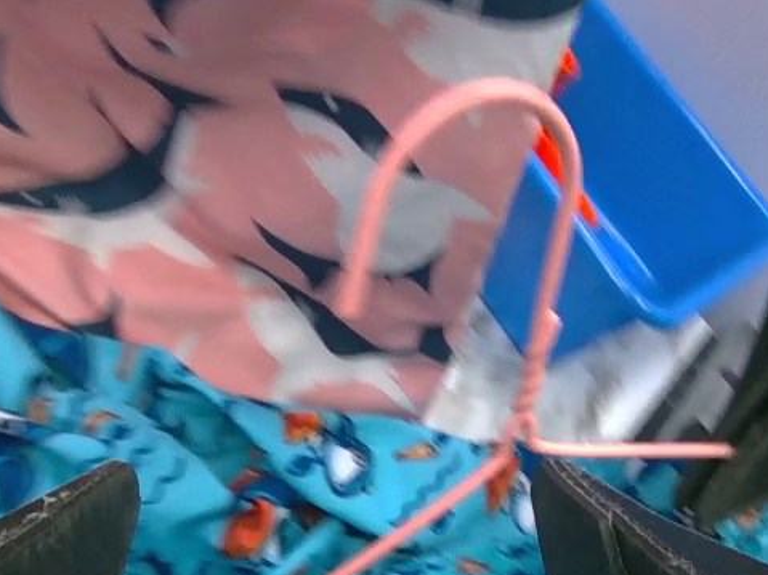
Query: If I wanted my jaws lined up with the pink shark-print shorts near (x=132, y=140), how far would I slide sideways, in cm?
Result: left 10.7 cm
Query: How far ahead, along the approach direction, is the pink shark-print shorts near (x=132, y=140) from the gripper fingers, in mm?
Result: about 225 mm
